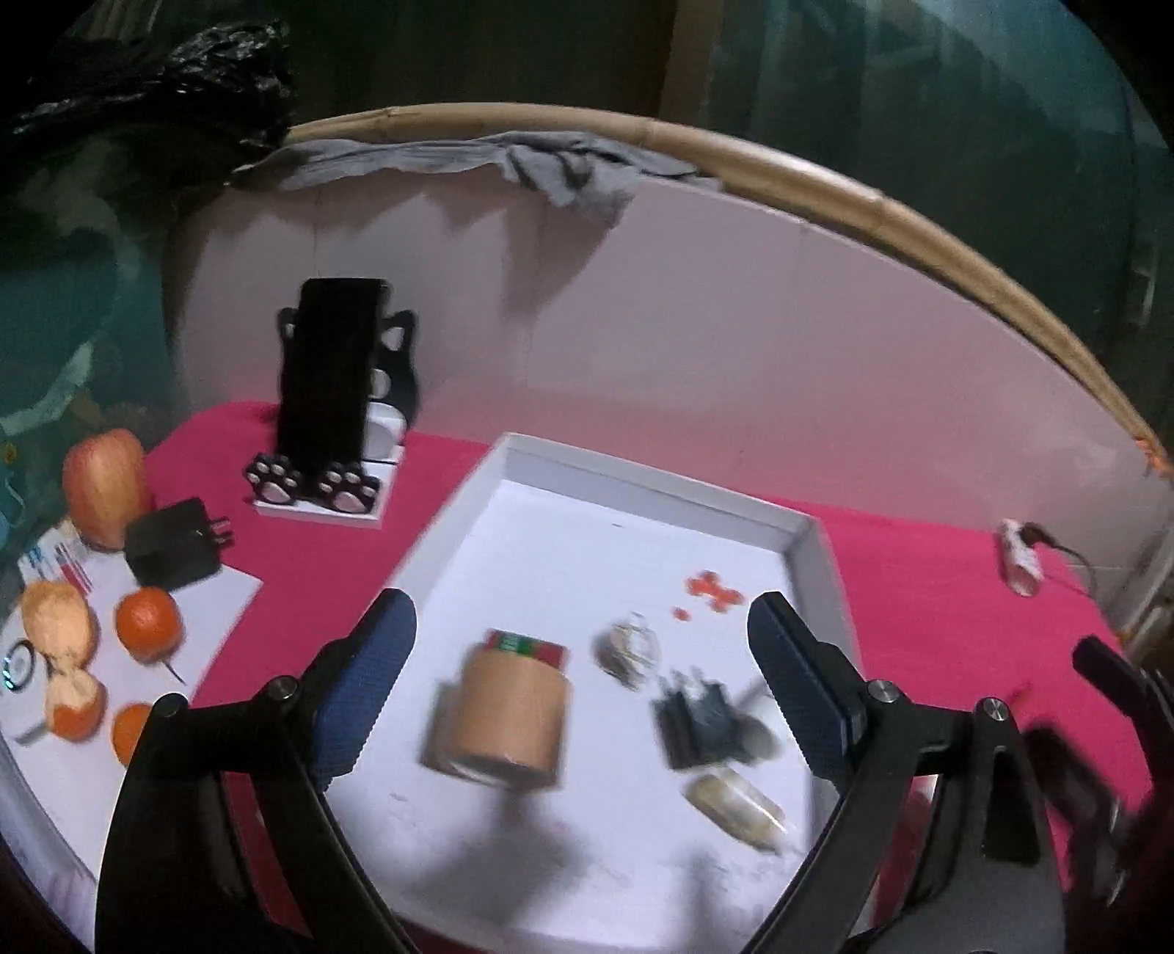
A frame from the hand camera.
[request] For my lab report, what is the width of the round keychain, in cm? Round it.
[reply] 3cm.
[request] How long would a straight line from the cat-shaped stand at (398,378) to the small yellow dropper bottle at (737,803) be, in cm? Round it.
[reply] 36cm.
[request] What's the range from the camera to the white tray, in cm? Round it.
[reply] 34cm.
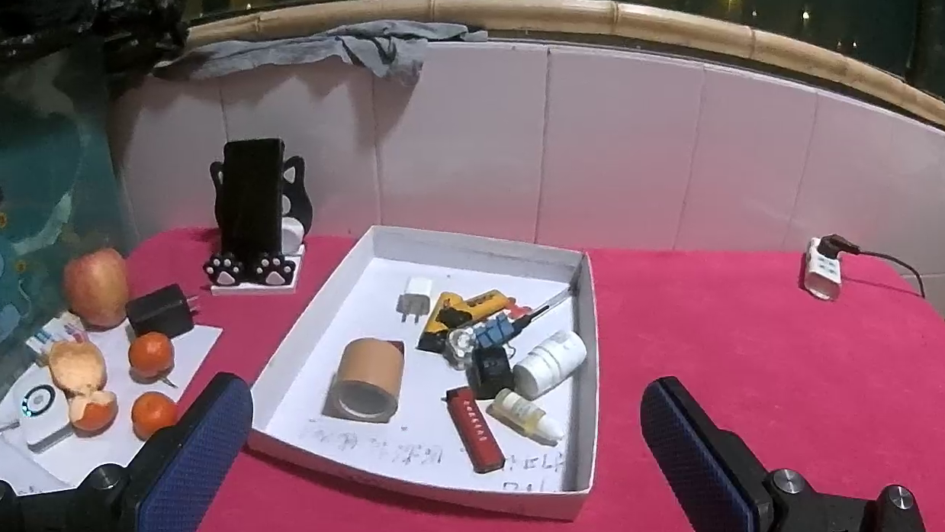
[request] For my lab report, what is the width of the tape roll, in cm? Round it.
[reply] 5cm.
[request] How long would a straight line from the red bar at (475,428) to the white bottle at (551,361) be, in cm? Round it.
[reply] 8cm.
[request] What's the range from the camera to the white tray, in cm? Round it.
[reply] 42cm.
